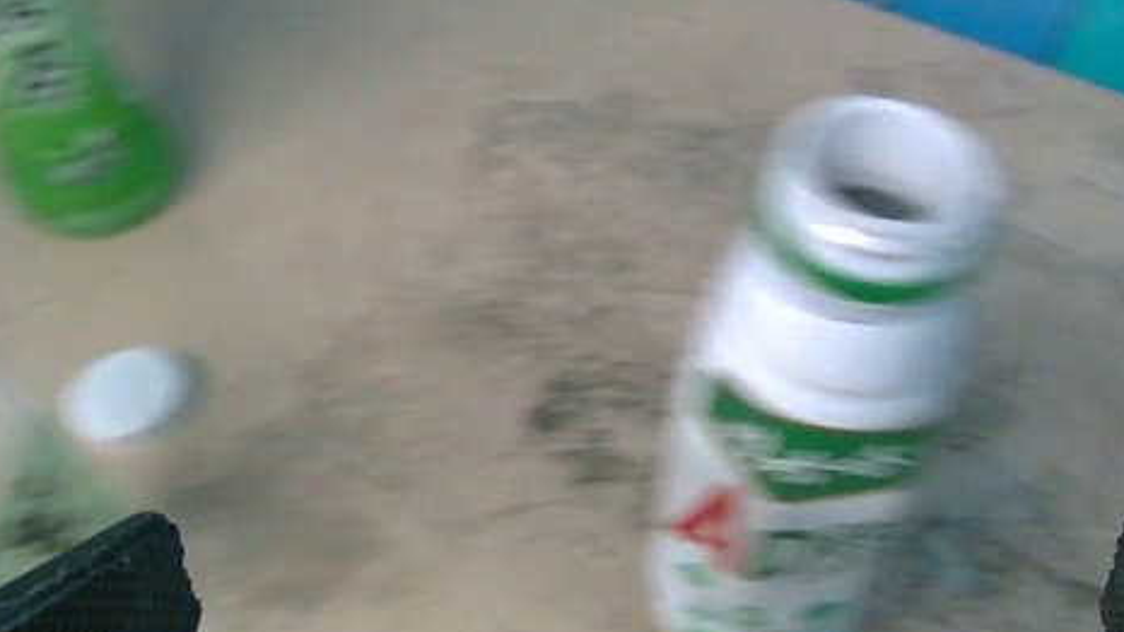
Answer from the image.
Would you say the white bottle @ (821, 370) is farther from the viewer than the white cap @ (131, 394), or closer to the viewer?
Closer.
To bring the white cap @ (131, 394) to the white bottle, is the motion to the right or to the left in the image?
Right.
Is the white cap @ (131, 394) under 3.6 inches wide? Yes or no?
Yes.
